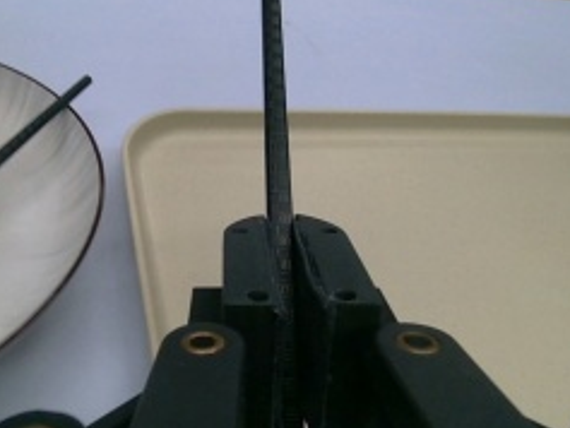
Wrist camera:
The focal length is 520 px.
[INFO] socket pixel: not in frame
[INFO] est. distance point (234, 181) to the white plate at (15, 256): 10.4 centimeters
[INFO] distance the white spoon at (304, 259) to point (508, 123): no white spoon visible
[INFO] line length point (49, 342) to the beige tray at (496, 241): 20.7 centimeters
[INFO] Euclidean distance point (520, 131) to point (143, 354): 27.4 centimeters
